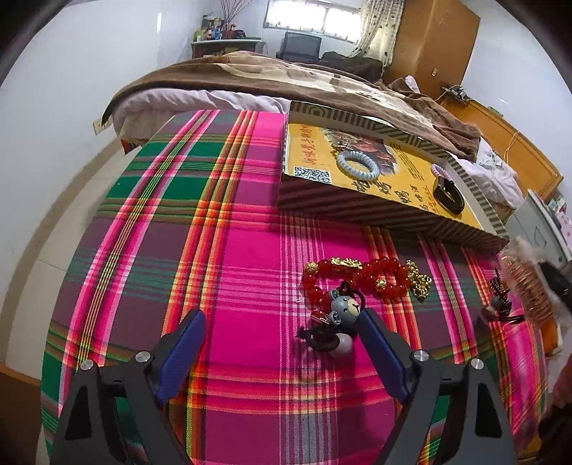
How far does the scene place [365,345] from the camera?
3.95 inches

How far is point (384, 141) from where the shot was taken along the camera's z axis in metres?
0.323

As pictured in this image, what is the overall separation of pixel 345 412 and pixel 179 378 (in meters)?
0.090

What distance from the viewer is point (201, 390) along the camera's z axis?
93 mm

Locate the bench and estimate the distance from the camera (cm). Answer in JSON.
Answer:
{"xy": [232, 250], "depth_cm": 15.0}

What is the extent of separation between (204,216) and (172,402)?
0.440 ft

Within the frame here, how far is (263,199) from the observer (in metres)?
0.186

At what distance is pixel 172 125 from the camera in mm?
265

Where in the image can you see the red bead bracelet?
(357, 277)

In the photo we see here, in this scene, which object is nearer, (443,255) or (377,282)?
(377,282)

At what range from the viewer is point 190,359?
8.6 centimetres

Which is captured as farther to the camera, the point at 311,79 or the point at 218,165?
the point at 311,79

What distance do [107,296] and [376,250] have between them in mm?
207

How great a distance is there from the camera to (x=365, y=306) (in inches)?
5.48

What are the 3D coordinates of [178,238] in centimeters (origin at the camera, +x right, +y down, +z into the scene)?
(-7.8, -0.9, 14.9)

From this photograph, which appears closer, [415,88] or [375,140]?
[375,140]

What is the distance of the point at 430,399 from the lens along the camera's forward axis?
0.045 meters

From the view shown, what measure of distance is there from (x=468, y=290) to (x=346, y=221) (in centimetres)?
14.9

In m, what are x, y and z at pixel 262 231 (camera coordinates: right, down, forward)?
(-0.016, -0.014, 0.164)
